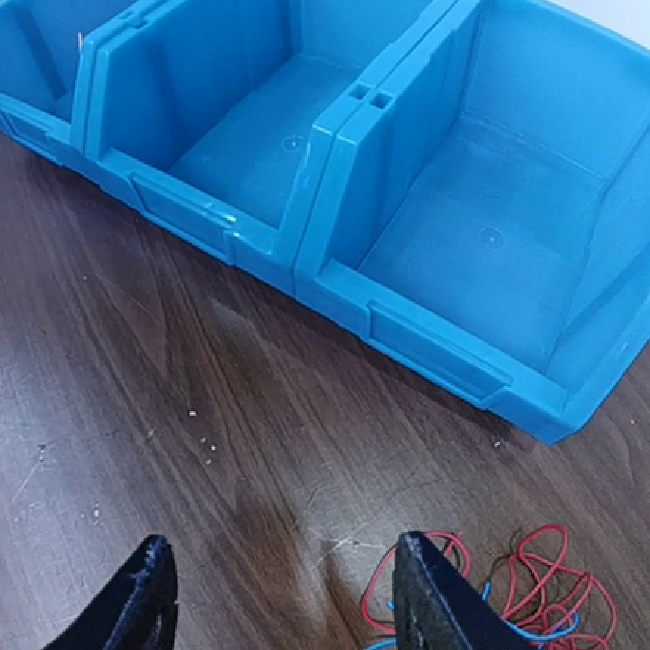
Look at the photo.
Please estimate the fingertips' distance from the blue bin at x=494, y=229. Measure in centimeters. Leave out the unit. 26.8
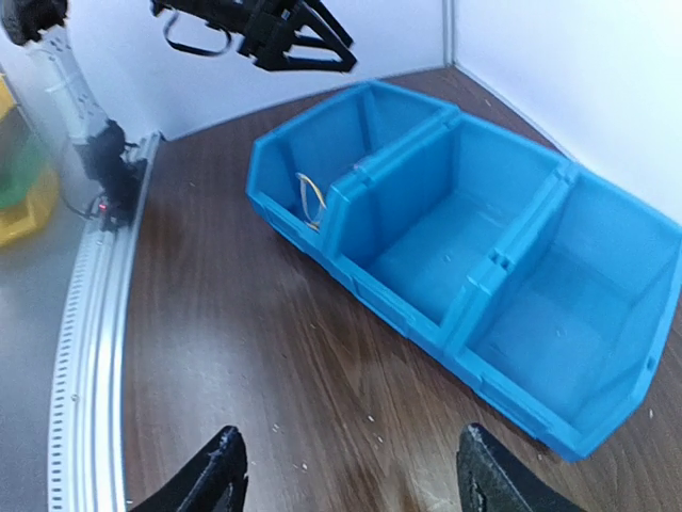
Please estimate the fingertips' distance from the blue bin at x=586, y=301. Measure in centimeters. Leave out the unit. 36.4
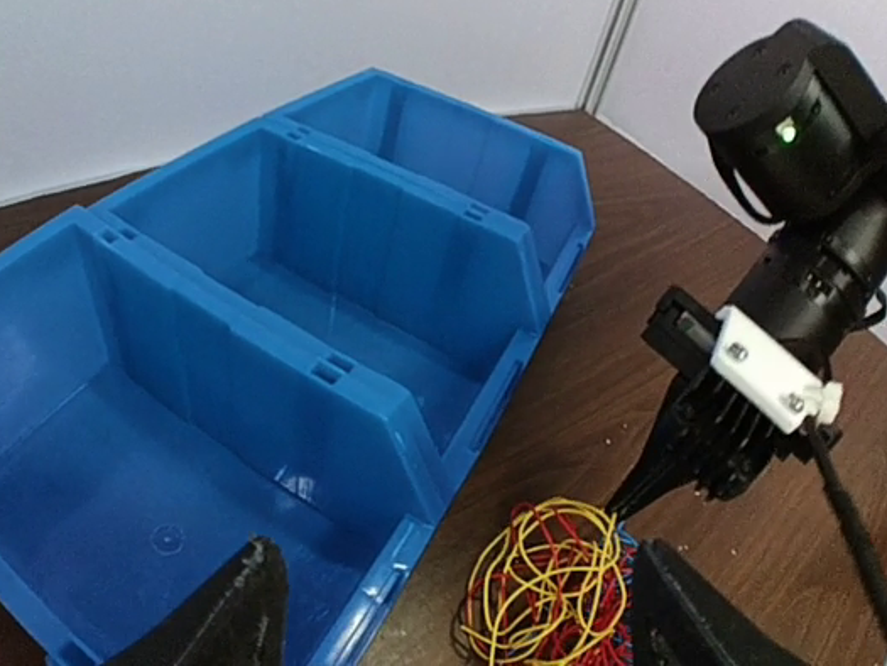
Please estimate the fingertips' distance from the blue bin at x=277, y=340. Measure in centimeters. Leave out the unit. 15.5
